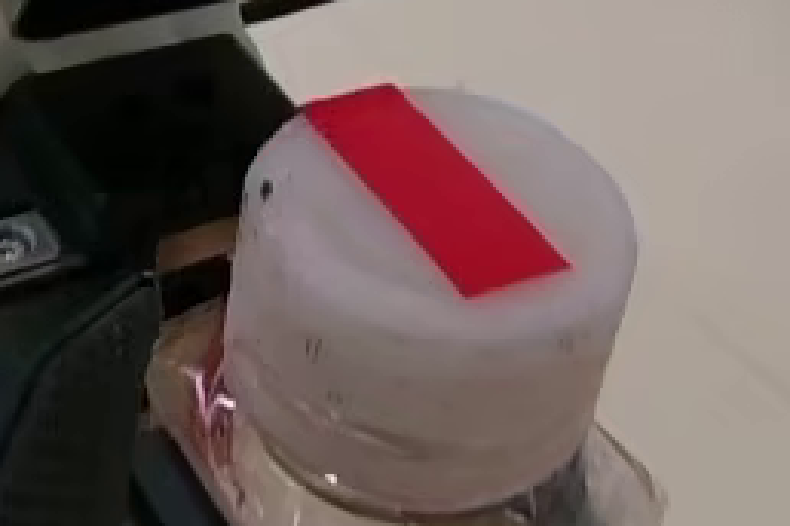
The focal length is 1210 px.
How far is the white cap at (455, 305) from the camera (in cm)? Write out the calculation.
Actual size ≈ 4.0 cm
Edges: (232, 271), (617, 330)
Size in the image = √((617 - 232)² + (330 - 271)²) = 389 px
Distance = focal length × actual size / size in the image = 1210 × 4.0 / 389 = 12.4 cm
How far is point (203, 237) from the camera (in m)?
0.167
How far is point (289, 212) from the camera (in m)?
0.124
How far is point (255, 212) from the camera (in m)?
0.127
